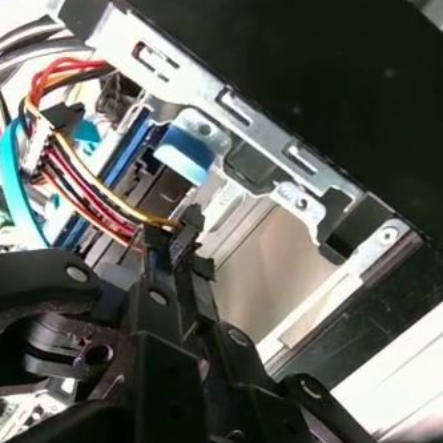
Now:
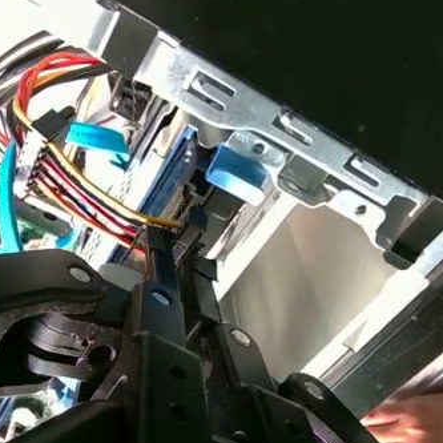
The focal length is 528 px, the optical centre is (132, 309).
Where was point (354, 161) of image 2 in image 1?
[291, 147]
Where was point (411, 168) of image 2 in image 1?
[345, 158]
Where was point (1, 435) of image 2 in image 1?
out of view
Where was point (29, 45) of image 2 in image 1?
[21, 34]
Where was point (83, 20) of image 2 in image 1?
out of view
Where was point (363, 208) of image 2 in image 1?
[305, 202]
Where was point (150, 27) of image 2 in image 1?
out of view
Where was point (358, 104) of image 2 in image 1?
[294, 87]
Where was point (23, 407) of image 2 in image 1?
out of view
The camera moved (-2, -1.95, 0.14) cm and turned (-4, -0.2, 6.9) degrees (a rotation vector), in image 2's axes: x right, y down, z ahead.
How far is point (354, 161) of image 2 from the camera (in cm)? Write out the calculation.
In image 1: (291, 147)
Lens distortion: small
Corrected for the turn = (291, 147) rotated by (4, 0.2, -6.9) degrees = (274, 87)
Disparity in x = 274 - 354 = -80 px
Pixels from centre = 274 - 132 = 142 px
Depth = (focal length * move right - pixels from centre * move ahead) / disparity = (528 * (-2) - 142 * 0.14) / (-80) = (-1056 - 19.88) / (-80) = -1075.88 / (-80) = 13.4 cm
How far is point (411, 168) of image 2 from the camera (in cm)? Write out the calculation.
In image 1: (345, 158)
Lens distortion: small
Corrected for the turn = (345, 158) rotated by (4, 0.2, -6.9) degrees = (330, 92)
Disparity in x = 330 - 411 = -81 px
Pixels from centre = 330 - 132 = 198 px
Depth = (focal length * move right - pixels from centre * move ahead) / disparity = (528 * (-2) - 198 * 0.14) / (-81) = (-1056 - 27.72) / (-81) = -1083.72 / (-81) = 13.4 cm
